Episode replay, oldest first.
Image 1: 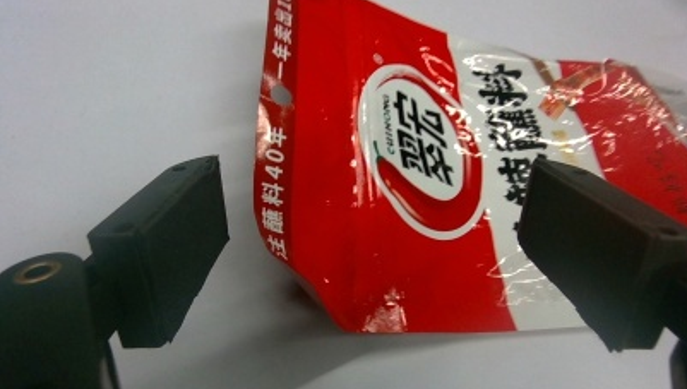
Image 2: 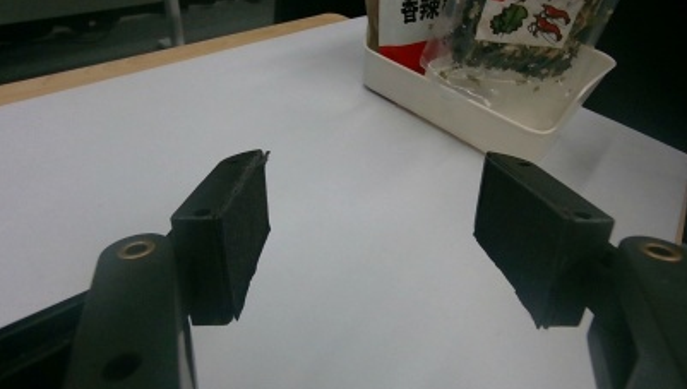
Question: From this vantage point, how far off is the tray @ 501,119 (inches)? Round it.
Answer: 14 in

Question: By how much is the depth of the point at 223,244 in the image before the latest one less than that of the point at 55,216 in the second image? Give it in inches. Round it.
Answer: 6 in

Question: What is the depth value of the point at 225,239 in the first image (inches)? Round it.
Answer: 4 in

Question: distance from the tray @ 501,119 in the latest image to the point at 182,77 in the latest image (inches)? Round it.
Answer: 13 in

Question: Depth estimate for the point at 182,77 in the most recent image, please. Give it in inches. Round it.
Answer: 16 in

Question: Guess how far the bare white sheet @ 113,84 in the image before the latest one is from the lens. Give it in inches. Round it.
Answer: 6 in

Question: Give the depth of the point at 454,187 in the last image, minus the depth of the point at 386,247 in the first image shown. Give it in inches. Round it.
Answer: 8 in

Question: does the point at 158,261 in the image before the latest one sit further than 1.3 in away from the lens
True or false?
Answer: True

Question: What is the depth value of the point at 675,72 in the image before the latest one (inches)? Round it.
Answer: 10 in

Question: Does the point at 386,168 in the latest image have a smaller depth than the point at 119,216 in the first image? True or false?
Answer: False

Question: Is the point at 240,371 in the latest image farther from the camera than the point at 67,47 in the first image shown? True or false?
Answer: True

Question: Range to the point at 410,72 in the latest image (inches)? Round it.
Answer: 15 in

